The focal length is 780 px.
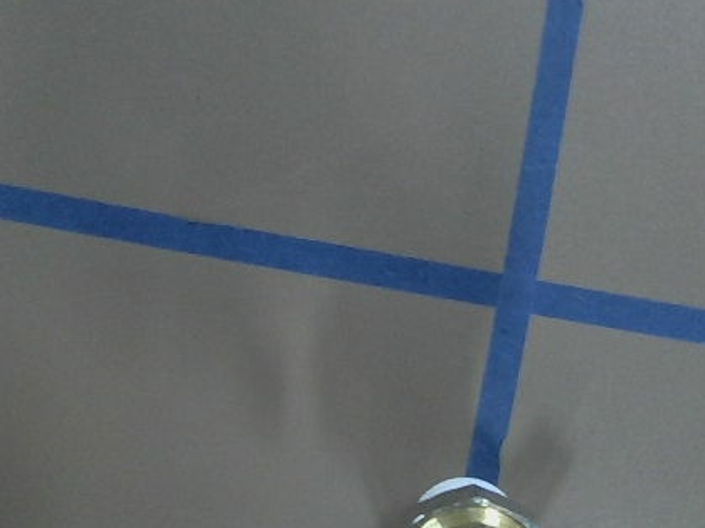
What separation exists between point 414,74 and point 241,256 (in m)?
0.099

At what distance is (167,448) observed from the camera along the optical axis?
1.014 feet

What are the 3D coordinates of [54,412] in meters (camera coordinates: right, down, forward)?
(-0.114, 0.058, 0.309)

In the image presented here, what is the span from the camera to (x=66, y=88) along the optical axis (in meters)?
0.308

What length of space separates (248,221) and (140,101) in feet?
0.197

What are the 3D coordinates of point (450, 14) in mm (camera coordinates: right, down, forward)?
(39, -98, 311)

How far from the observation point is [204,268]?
1.012 feet

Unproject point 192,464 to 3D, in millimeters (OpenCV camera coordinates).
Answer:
(-63, 79, 309)

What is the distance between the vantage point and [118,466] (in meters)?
0.309

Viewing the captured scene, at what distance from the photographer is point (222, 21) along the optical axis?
1.012ft

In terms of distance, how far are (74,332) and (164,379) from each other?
38mm

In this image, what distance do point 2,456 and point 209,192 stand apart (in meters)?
0.129

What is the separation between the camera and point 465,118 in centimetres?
31.2

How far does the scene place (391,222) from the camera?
0.311m

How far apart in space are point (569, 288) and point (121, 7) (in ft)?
0.672

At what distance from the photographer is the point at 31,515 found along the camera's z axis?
310 millimetres

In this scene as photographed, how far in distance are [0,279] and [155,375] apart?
68 mm

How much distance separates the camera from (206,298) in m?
0.309
